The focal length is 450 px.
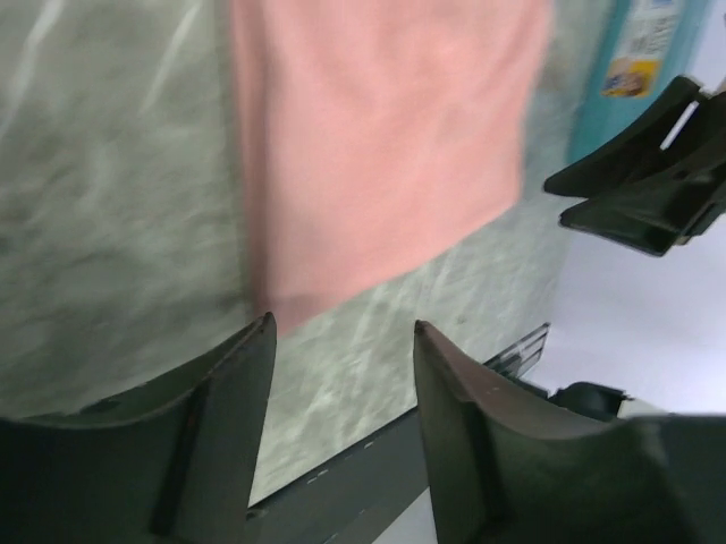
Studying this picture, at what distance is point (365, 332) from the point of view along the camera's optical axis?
27.8 cm

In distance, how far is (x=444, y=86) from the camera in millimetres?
239

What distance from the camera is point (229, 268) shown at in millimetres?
176

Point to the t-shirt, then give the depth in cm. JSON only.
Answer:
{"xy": [380, 147], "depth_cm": 21.6}

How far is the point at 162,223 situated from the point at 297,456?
16.7 centimetres

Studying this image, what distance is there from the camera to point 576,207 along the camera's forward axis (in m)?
0.320

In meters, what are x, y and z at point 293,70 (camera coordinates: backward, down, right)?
(-0.170, -0.079, -0.026)

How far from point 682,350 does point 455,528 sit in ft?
2.572

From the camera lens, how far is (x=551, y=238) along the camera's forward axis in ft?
2.047

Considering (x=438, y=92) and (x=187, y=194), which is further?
(x=438, y=92)

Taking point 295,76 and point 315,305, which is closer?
point 295,76

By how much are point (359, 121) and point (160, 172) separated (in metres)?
0.096

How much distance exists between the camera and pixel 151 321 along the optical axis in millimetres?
155

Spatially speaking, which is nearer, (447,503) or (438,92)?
(447,503)

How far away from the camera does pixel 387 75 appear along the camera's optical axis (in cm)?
20.8

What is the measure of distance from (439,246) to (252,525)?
19.5 centimetres

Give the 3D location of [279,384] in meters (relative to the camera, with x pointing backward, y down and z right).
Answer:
(-0.223, 0.055, -0.041)

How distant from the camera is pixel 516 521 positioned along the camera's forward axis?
0.061m
